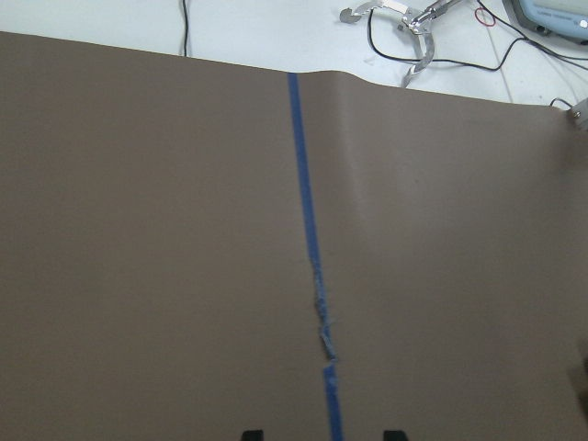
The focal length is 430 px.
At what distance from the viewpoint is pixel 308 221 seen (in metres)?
0.377

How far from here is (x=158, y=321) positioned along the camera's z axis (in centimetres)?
31.2

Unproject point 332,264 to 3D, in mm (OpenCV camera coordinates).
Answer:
(32, 35, 369)

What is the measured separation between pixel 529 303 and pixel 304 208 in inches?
9.45

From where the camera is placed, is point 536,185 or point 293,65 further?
point 293,65

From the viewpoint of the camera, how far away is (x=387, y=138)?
43.8 centimetres

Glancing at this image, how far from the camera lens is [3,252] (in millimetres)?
299

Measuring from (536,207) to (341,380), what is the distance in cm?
29.6

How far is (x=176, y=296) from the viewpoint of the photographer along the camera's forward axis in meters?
0.322

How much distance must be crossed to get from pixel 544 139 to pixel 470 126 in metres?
0.104

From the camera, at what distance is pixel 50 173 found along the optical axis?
32.7 cm

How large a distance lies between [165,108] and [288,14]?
1.077ft

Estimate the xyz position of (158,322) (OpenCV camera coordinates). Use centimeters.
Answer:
(-9.9, 7.2, 31.2)

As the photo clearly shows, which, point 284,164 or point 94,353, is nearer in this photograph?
point 94,353

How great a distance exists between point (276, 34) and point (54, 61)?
0.318 meters

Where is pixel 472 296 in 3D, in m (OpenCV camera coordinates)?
(0.166, 0.068, 0.399)

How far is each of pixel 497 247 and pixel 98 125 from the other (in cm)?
38.7

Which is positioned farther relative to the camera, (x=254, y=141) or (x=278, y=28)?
(x=278, y=28)

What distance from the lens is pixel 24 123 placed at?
0.335 m

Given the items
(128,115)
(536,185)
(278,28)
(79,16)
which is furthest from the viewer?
(278,28)

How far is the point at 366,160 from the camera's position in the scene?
0.420 metres

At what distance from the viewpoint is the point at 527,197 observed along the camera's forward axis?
1.529ft

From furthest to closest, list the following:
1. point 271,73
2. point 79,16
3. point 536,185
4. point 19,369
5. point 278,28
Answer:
point 278,28 → point 79,16 → point 536,185 → point 271,73 → point 19,369
